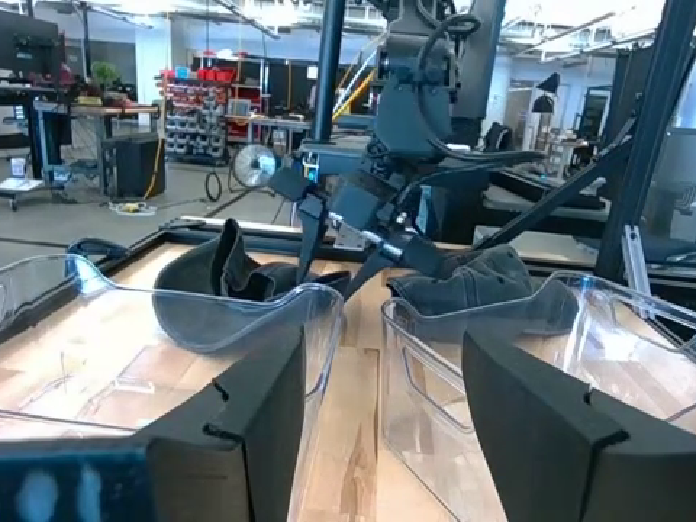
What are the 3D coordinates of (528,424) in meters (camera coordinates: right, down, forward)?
(0.030, 0.027, 0.077)

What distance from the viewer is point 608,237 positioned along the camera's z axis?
69.2cm

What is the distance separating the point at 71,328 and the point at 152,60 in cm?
507.7

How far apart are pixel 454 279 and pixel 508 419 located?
399mm

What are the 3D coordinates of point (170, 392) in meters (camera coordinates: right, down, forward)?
(-0.155, 0.114, 0.406)

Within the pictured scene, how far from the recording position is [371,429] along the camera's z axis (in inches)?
15.16

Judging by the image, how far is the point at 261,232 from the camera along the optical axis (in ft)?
2.53

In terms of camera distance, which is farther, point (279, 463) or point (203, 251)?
point (203, 251)

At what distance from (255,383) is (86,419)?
1.182ft

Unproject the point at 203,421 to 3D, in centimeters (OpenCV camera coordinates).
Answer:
(-1.9, 2.1, 6.2)

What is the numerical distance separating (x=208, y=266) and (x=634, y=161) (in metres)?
0.58

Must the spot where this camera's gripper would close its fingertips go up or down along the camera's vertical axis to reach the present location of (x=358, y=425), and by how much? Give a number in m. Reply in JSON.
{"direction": "down", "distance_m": 0.116}

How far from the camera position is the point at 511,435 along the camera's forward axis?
0.08 m

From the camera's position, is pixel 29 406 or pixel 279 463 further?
pixel 29 406

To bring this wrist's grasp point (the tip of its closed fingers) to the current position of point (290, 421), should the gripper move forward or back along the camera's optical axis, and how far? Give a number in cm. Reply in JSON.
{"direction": "back", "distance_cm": 2.4}

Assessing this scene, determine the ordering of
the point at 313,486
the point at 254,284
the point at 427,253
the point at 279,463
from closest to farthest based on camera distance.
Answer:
the point at 279,463 < the point at 313,486 < the point at 427,253 < the point at 254,284

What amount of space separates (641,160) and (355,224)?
467 millimetres

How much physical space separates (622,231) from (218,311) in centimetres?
57.1

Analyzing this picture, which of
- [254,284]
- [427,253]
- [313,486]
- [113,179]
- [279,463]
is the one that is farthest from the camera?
[113,179]

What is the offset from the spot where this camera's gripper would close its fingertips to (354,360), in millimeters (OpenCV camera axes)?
(-3, 83, 378)

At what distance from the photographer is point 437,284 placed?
1.559 ft

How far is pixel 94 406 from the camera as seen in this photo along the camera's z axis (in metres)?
0.38

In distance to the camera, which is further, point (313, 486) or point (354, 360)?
point (354, 360)

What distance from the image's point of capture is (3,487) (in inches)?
1.37

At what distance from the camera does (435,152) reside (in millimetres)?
388

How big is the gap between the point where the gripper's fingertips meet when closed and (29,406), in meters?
0.38

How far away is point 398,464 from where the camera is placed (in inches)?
13.73
